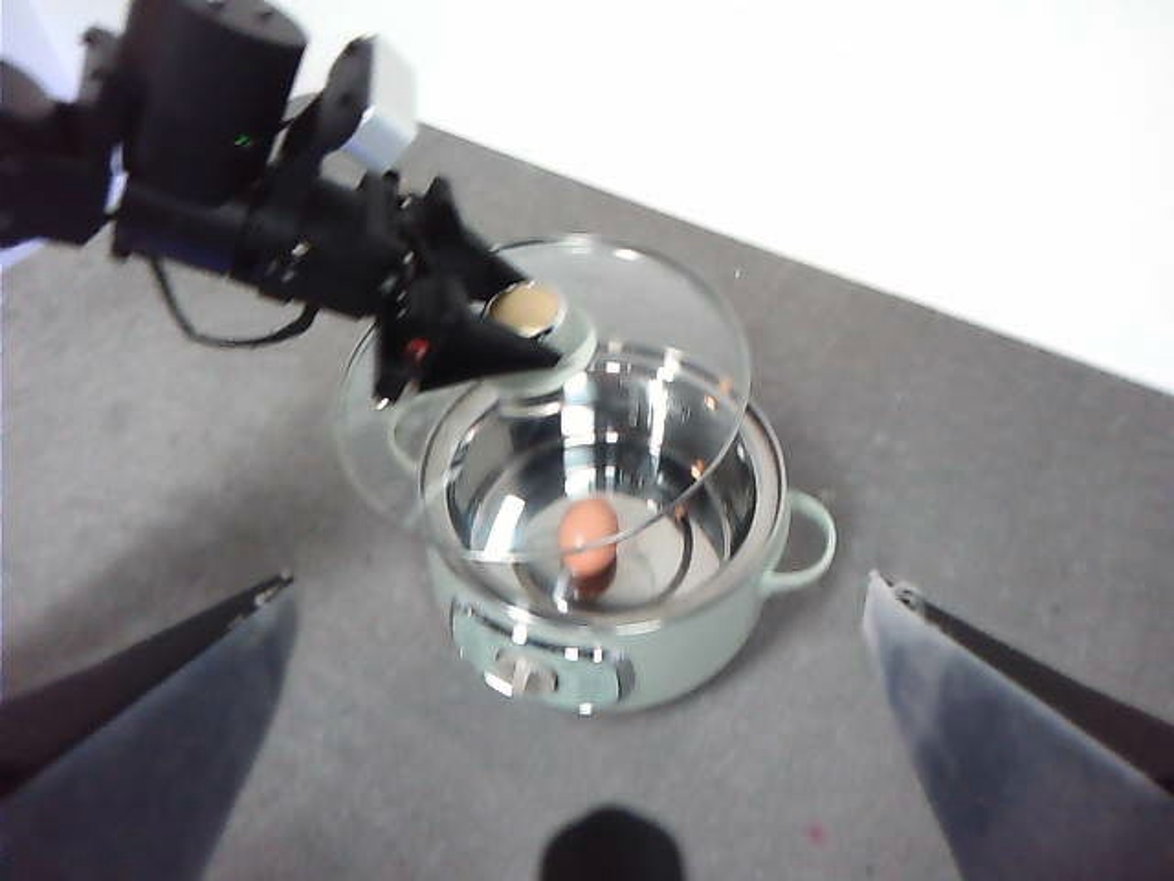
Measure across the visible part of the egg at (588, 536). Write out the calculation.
True size: about 5.5 cm
Endpoints: (588, 498), (588, 577)
Size in pixels = 577 - 498 = 79 px
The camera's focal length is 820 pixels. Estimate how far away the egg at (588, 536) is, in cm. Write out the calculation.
Distance = focal length * true size / size in pixels = 820 * 5.5 / 79 = 57.1 cm
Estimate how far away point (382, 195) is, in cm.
38.5
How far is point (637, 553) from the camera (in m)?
0.624
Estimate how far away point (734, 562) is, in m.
0.501
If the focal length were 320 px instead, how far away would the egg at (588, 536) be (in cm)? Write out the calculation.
Distance = focal length * true size / size in pixels = 320 * 5.5 / 79 = 22.3 cm
